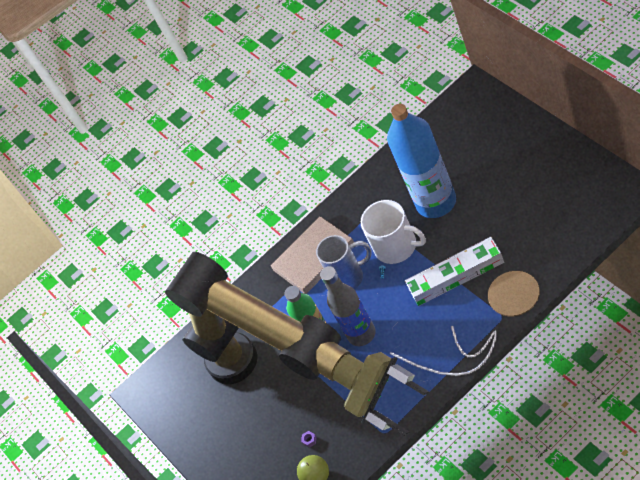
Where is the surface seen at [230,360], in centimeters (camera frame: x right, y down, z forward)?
(-18.0, 24.2, 276.0)

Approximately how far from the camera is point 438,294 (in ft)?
9.033

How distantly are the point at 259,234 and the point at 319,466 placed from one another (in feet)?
4.343

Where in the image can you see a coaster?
(513, 293)

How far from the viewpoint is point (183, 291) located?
2456mm

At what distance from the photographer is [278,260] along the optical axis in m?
2.901

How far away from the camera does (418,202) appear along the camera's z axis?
2.836 meters

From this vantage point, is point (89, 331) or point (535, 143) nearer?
point (535, 143)

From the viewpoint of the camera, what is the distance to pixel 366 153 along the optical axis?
385.3 centimetres

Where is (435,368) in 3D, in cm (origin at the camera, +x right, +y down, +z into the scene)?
(22.4, 25.0, 266.9)

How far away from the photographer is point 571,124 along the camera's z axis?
2.885 metres

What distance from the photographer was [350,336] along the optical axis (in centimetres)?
272.1

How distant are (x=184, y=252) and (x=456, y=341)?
53.07 inches

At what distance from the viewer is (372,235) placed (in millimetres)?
2765

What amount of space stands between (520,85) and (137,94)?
1.651 m

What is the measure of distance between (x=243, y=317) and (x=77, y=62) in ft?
7.106

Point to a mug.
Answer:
(390, 232)

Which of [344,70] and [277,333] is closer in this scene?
[277,333]
